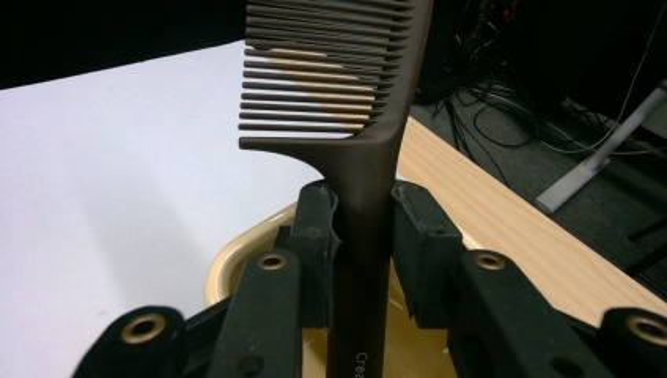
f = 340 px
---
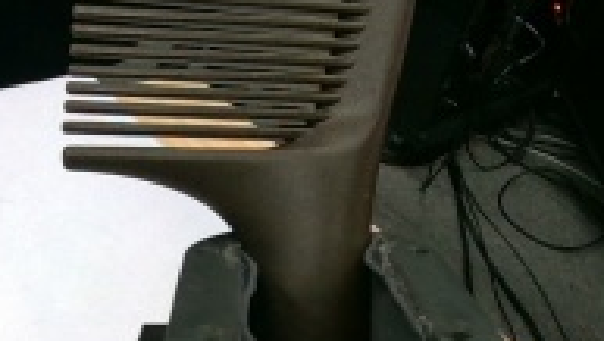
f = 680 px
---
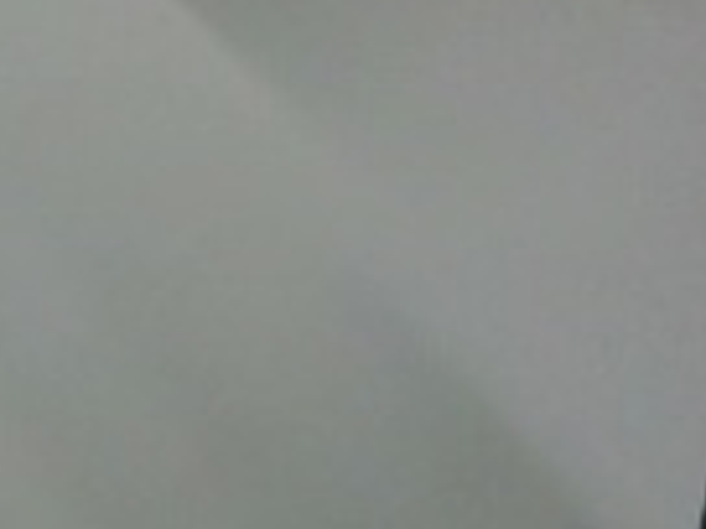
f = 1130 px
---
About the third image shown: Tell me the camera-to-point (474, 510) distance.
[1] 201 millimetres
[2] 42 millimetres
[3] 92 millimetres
[1]
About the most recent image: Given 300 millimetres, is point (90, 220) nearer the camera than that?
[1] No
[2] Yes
[2]
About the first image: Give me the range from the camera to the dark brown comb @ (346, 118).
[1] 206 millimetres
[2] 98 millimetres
[2]
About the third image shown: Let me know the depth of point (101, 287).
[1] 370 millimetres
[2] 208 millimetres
[2]
